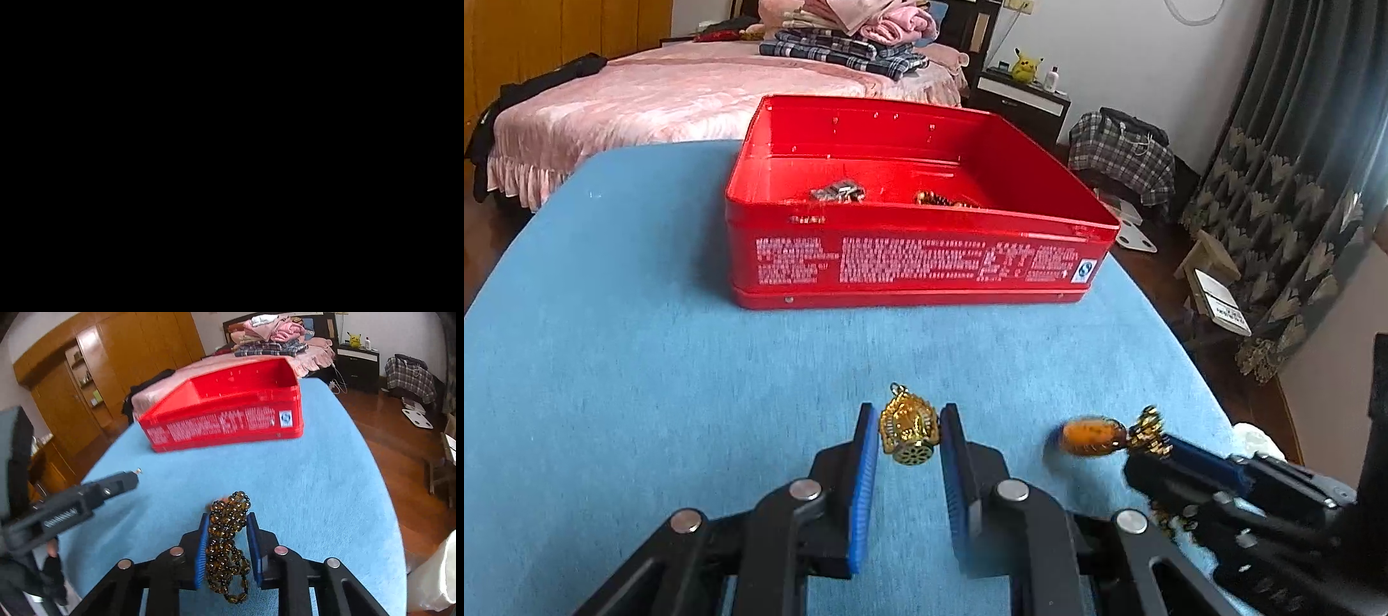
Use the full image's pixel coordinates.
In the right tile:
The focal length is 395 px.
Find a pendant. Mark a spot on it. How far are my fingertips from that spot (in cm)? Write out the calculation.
Where the fingertips would meet: at (908, 425), depth ≈ 13.1 cm
Pendant: at (908, 431), depth ≈ 12.0 cm
Ahead = object depth - fingertip depth = 12.0 - 13.1 = -1.1 cm
Right of the fingertips ≈ 0.0 cm
Down from the fingertips ≈ -0.1 cm
Distance = √(ahead² + right² + down²) = √((-1.1)² + 0.0² + (-0.1)²) = 1.1 cm
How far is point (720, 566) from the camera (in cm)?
6.0
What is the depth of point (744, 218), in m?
0.17
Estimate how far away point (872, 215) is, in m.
0.18
